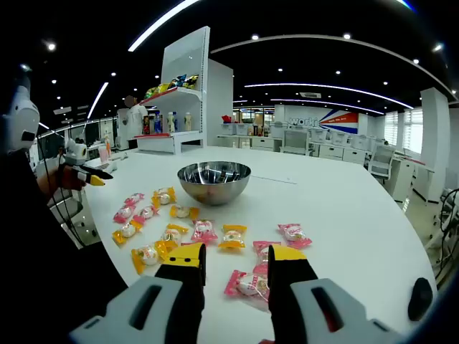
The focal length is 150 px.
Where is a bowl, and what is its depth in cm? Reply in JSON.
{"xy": [206, 185], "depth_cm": 32.0}
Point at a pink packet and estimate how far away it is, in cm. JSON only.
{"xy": [292, 231], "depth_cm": 27.3}
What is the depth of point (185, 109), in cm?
131.6
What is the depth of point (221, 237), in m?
0.282
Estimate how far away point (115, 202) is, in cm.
37.8
